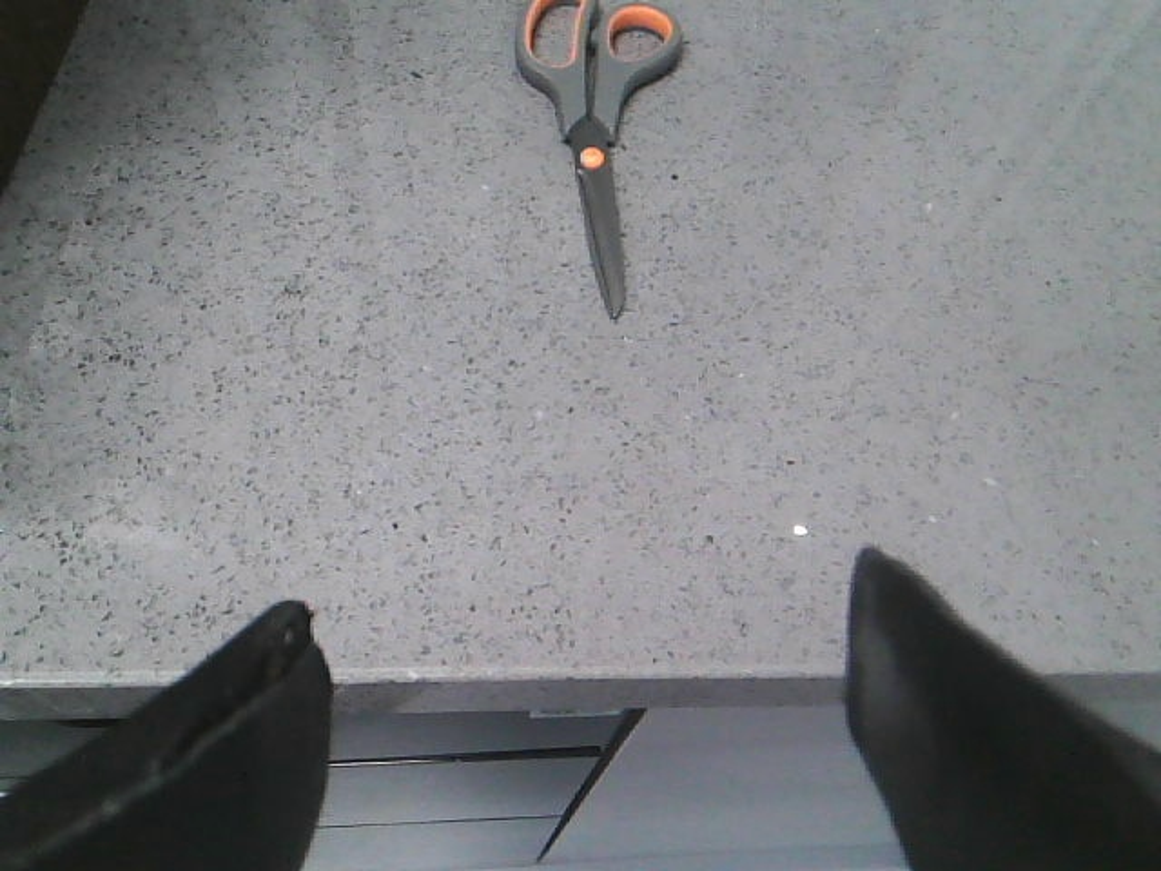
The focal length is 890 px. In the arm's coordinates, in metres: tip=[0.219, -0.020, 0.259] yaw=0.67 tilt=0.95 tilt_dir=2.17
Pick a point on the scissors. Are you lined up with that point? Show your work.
Scissors: at (590, 86)
Spot straight below the gripper: (546, 846)
Gap right in the picture ≈ 0.017 m
Gap up in the picture ≈ 0.310 m
Picture right, in the arm's axes = (cos(yaw), sin(yaw)) = (cos(0.67), sin(0.67)) = (0.784, 0.621)
Picture up, in the arm's axes = (-sin(yaw), cos(yaw)) = (-0.621, 0.784)
Move = gap right · picture right + gap up · picture up = 0.017 · (0.784, 0.621) + 0.310 · (-0.621, 0.784) = (-0.179, 0.254) m
Goal = tip + move = (0.219, -0.020) + (-0.179, 0.254) = (0.040, 0.234) m
Distance to move = √((-0.179)² + 0.254²) = 0.311 m
Lined up (within 0.02 m)? 0.311 ≥ 0.02, so no
